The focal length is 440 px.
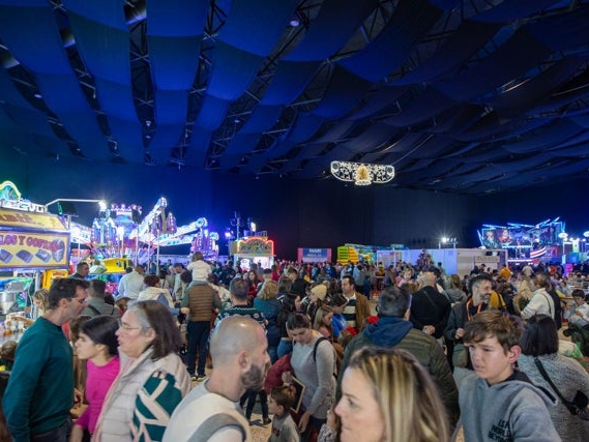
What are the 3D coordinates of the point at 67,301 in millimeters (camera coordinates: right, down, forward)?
(-1250, 445, 2453)

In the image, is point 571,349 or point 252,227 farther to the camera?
point 252,227

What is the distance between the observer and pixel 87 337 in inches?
97.3

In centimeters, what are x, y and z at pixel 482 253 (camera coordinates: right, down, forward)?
(798, 136, 1833)

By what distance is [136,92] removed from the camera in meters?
15.9

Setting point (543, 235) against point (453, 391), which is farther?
point (543, 235)

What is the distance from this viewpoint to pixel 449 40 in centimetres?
1005

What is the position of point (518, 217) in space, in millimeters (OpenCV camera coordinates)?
(15889, -225, 30682)

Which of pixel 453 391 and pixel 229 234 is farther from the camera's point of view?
pixel 229 234

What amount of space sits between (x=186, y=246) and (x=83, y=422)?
65.5 feet

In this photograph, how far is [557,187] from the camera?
28.4m

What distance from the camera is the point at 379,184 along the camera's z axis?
2884 centimetres

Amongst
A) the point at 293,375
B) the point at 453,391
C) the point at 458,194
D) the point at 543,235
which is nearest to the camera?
the point at 453,391

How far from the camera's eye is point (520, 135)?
19784mm

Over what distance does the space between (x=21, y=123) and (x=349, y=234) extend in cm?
1867

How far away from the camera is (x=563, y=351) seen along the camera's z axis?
295 centimetres

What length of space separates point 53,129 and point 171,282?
10079 millimetres

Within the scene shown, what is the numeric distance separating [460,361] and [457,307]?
56.4 inches

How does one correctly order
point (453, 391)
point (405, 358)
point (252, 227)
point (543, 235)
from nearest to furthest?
point (405, 358) → point (453, 391) → point (252, 227) → point (543, 235)

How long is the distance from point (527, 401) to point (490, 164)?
2469 centimetres

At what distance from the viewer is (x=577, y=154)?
2063 centimetres

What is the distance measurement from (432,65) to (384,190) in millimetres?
18403

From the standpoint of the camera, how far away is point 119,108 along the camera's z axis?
12926 mm
